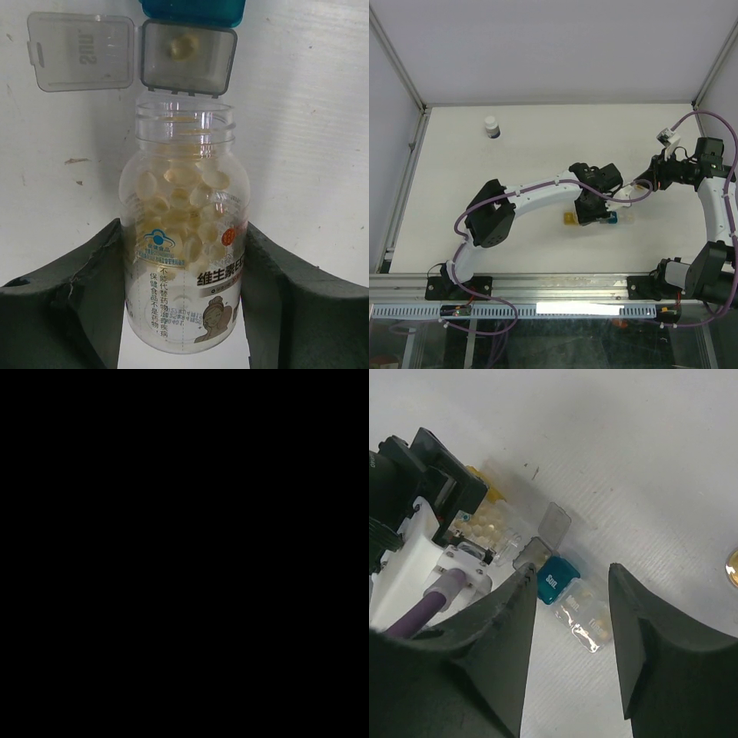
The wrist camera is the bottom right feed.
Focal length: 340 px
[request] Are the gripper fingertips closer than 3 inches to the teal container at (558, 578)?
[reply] No.
